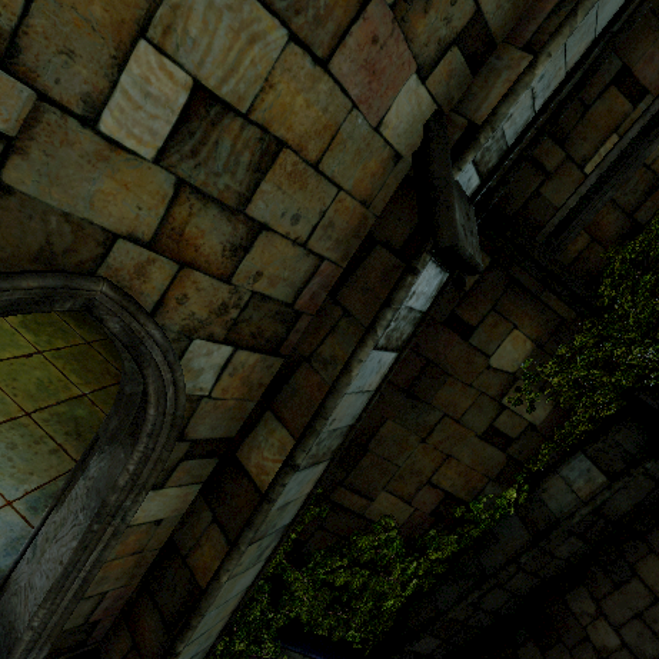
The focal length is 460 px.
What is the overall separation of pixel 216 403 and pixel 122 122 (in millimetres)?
2054

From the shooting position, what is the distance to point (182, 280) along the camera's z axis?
105 inches

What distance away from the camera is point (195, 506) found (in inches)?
158

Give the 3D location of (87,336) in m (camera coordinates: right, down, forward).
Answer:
(-4.86, 0.15, 8.93)

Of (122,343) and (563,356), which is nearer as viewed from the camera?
(122,343)

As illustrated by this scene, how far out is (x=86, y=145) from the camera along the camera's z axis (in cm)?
208

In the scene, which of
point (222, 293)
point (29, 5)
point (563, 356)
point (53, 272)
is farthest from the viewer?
point (563, 356)

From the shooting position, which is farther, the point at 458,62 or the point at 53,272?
the point at 458,62

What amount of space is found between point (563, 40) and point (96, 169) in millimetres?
2931

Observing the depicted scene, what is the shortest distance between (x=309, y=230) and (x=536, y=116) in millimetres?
1987

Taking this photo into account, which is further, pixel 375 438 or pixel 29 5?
pixel 375 438

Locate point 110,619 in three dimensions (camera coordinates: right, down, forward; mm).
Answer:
(-2119, 2803, 4314)

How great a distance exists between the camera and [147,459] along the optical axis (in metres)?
3.24

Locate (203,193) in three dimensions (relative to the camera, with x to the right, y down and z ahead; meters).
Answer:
(-0.69, -0.74, 2.45)

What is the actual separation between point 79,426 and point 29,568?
11.3 ft

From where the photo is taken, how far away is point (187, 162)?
232 centimetres

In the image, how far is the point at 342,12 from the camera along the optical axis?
2.35 meters

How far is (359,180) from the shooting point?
10.1 ft

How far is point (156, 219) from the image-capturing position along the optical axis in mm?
2390

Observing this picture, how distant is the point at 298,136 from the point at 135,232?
1047mm

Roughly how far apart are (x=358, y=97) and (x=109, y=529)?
3479 mm

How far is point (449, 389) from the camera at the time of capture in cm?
563

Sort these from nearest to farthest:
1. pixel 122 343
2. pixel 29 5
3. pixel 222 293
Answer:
pixel 29 5 → pixel 122 343 → pixel 222 293
